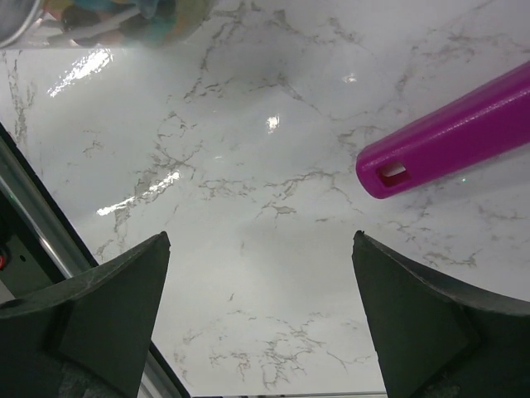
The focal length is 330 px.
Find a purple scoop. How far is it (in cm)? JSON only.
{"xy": [486, 123], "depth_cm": 11.0}
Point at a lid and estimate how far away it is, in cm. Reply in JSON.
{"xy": [19, 14], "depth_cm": 8.6}
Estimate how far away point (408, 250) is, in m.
0.171
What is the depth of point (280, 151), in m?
0.172
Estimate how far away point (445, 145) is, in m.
0.119
